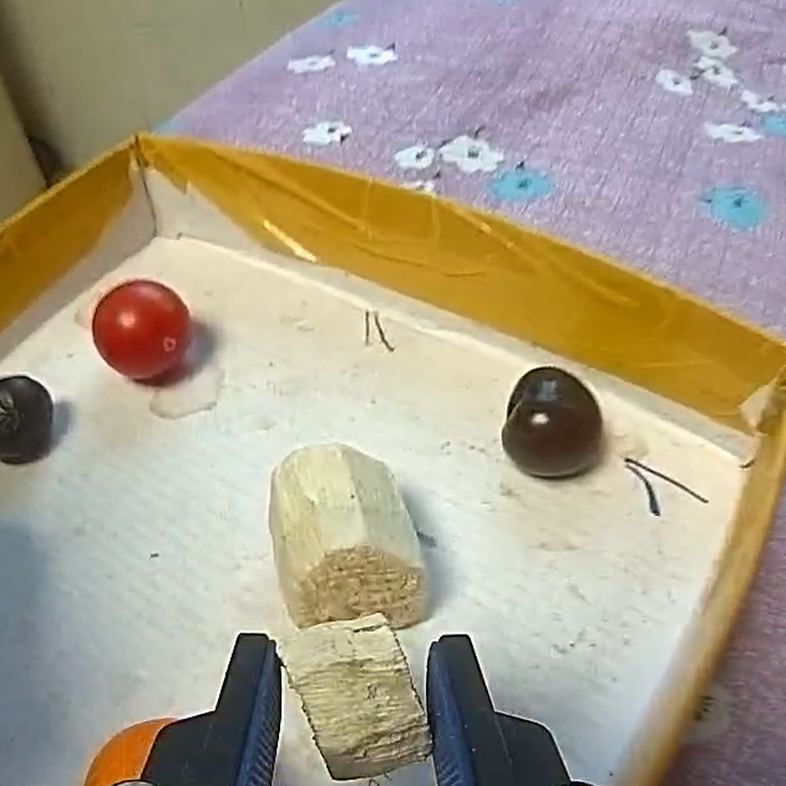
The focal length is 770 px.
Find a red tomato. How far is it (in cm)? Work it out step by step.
Position in the image: (138, 321)
Opposite edges: (119, 285), (165, 375)
Size in the image = sqrt((165 - 119)**2 + (375 - 285)**2) = 101 px
True size ~ 3.0 cm
Depth = focal length * true size / size in the image = 770 * 3.0 / 101 = 22.9 cm
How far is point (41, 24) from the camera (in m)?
1.527
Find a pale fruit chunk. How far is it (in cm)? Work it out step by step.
Position in the image: (346, 547)
Opposite edges: (270, 536), (416, 536)
Size in the image = 416 - 270 = 146 px
True size ~ 3.0 cm
Depth = focal length * true size / size in the image = 770 * 3.0 / 146 = 15.8 cm
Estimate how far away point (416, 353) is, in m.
0.219
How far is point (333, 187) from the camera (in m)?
0.218
